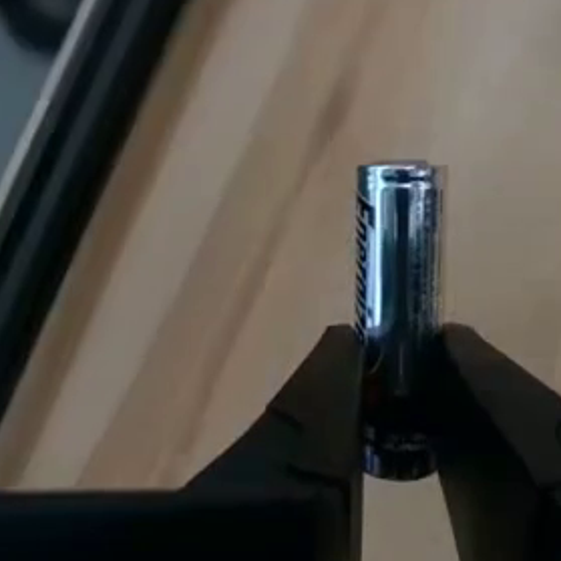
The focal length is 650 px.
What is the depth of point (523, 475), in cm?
6.3
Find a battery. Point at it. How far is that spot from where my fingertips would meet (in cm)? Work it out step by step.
Where the fingertips would meet: pixel (394, 357), depth ≈ 11.0 cm
Battery: pixel (399, 185), depth ≈ 9.3 cm
Ahead = object depth - fingertip depth = 9.3 - 11.0 = -1.7 cm
Right of the fingertips ≈ -0.1 cm
Down from the fingertips ≈ -2.7 cm
Total distance = √(ahead² + right² + down²) = √((-1.7)² + (-0.1)² + (-2.7)²) = 3.2 cm
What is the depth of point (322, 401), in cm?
7.6
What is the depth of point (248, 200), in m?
0.21
